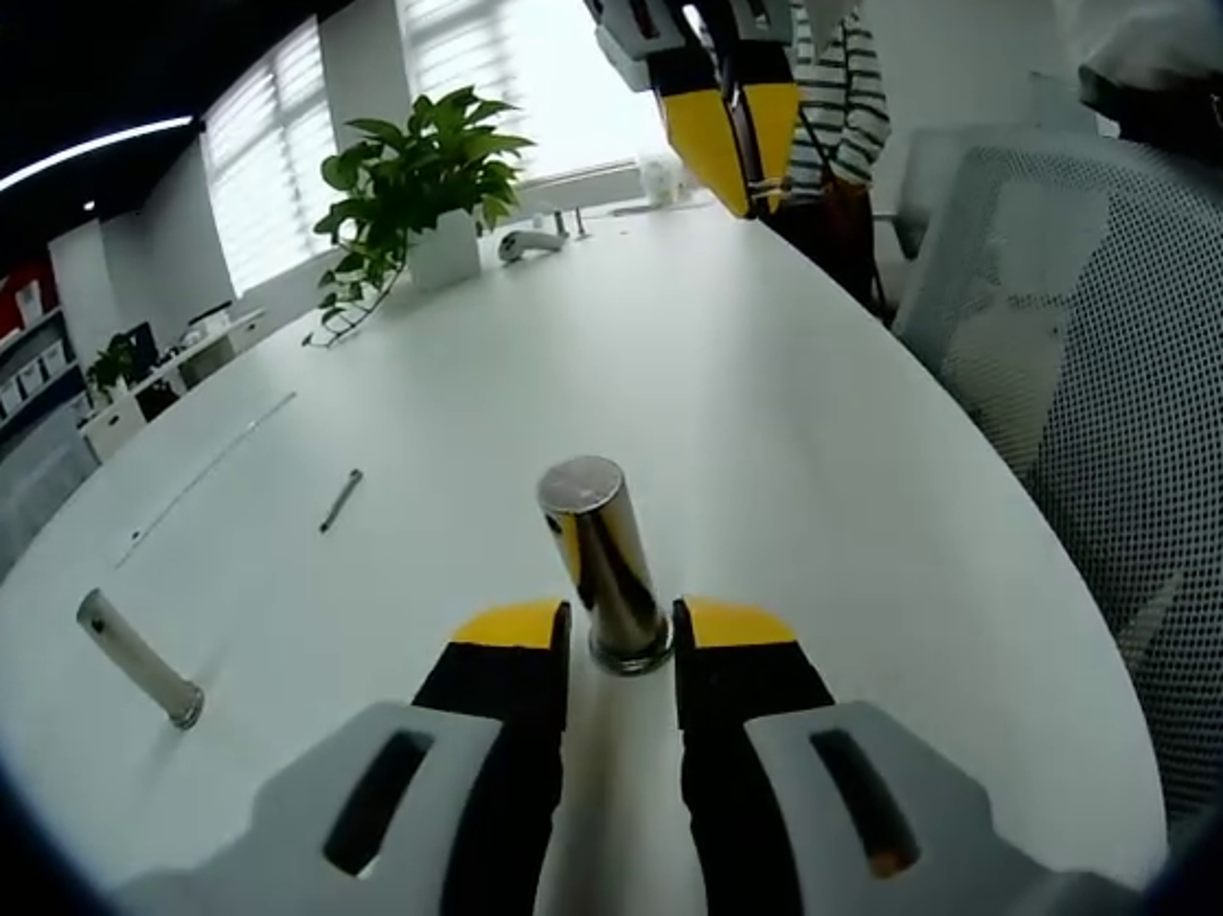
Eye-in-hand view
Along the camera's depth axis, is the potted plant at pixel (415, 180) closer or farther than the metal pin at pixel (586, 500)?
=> farther
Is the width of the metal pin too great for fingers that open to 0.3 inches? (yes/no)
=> yes
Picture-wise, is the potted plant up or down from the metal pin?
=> up
